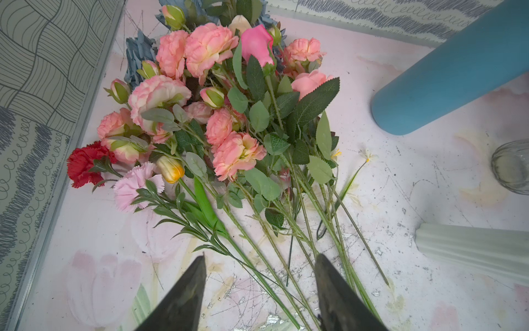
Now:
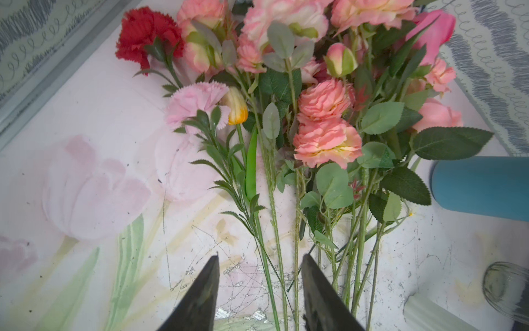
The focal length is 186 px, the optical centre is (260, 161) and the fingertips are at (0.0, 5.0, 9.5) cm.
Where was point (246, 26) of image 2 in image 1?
[134, 122]
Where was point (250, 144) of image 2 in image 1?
[195, 187]
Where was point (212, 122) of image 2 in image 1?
[151, 191]
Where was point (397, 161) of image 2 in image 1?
[294, 137]
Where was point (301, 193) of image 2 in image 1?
[251, 200]
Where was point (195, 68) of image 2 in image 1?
[130, 161]
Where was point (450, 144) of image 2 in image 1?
[314, 104]
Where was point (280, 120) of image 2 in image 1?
[203, 159]
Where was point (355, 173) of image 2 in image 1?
[279, 161]
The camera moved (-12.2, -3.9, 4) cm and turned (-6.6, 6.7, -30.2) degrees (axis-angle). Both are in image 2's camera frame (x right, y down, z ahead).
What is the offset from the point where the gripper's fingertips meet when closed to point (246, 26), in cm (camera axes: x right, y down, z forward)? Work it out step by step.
Same point in image 1: (134, 122)
Lens distortion: small
Corrected for the turn = (134, 122) rotated by (6.6, -6.7, 30.2) degrees = (142, 22)
Disparity in x = 142 - 246 = -104 px
Pixels from centre = 142 - 260 = -118 px
Depth = (focal length * move right - pixels from centre * move ahead) / disparity = (186 * (-12.2) - (-118) * 4) / (-104) = (-2269.2 - (-472)) / (-104) = -1797.2 / (-104) = 17.3 cm
Right of the camera: about -1.3 cm
Down from the camera: about -11.8 cm
Offset = (right, down, depth) - fingertips = (-1.3, -11.8, 17.3) - (0.0, 5.0, 9.5) = (-1.3, -16.8, 7.8) cm
Would the fingertips close on that exact spot? no
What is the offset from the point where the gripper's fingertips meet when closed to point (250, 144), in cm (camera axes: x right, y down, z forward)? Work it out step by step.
Same point in image 1: (195, 187)
Lens distortion: small
Corrected for the turn = (195, 187) rotated by (6.6, -6.7, 30.2) degrees = (171, 123)
Disparity in x = 171 - 250 = -79 px
Pixels from centre = 171 - 260 = -89 px
Depth = (focal length * move right - pixels from centre * move ahead) / disparity = (186 * (-12.2) - (-89) * 4) / (-79) = (-2269.2 - (-356)) / (-79) = -1913.2 / (-79) = 24.2 cm
Right of the camera: about -1.3 cm
Down from the camera: about -2.0 cm
Offset = (right, down, depth) - fingertips = (-1.3, -2.0, 24.2) - (0.0, 5.0, 9.5) = (-1.3, -7.0, 14.7) cm
Would the fingertips close on that exact spot? no
